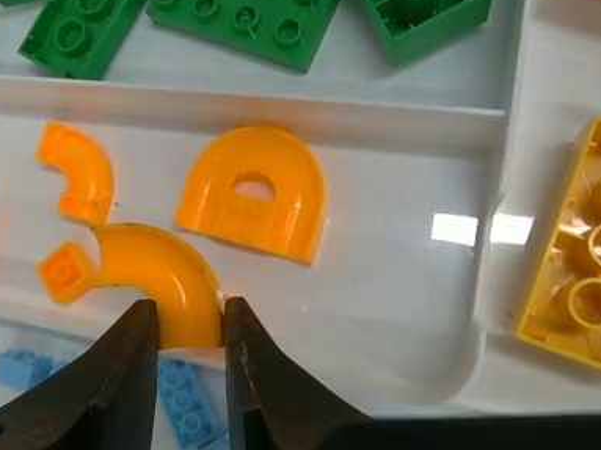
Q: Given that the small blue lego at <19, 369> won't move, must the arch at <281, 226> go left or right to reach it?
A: Left
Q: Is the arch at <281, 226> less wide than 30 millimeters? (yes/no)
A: No
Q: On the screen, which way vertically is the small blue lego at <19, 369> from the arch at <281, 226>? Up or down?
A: Down
